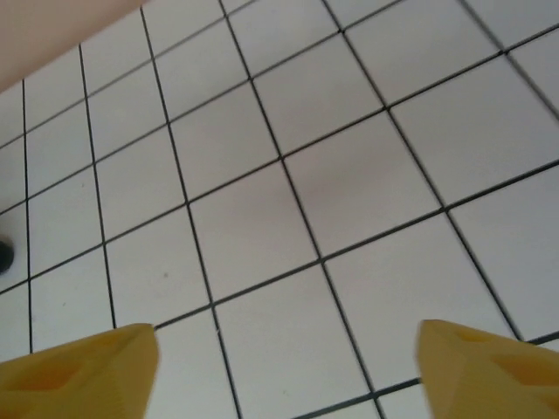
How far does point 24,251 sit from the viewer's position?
1.243 ft

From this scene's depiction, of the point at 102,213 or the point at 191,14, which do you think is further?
the point at 191,14

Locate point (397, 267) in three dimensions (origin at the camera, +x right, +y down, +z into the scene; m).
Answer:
(0.087, 0.040, 0.253)

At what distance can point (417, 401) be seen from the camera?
224 mm

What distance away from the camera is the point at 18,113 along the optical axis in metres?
0.460

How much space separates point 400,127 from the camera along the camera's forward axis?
0.934 ft

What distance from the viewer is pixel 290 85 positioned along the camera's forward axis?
33.2cm

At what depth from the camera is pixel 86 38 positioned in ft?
1.538

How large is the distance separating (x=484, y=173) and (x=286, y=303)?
178 mm

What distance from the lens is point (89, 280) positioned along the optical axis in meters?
0.339

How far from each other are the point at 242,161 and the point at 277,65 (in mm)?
109

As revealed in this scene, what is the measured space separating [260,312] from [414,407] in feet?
0.411

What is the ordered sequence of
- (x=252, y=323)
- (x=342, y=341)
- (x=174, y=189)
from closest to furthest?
1. (x=342, y=341)
2. (x=252, y=323)
3. (x=174, y=189)

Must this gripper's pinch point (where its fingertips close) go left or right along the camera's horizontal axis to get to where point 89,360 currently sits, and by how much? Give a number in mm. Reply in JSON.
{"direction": "left", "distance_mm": 41}

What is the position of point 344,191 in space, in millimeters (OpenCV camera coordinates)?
(54, -18, 283)

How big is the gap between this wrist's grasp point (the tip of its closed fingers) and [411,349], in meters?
0.177

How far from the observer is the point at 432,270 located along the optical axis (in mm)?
245

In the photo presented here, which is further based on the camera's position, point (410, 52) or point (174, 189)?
point (174, 189)

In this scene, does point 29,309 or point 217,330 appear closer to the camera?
point 217,330

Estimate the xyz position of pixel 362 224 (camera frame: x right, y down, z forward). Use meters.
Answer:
(0.066, 0.009, 0.271)

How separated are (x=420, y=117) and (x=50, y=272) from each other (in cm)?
39.1

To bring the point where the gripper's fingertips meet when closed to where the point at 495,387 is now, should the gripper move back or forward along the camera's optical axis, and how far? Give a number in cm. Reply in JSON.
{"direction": "back", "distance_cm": 3.2}

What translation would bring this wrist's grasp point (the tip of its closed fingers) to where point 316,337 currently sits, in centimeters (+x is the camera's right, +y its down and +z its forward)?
(2.6, 5.8, 16.3)

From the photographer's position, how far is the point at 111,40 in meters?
0.442

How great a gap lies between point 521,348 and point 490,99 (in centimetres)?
25.6

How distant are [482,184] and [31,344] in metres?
0.431

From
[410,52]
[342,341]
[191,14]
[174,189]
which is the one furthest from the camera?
[191,14]
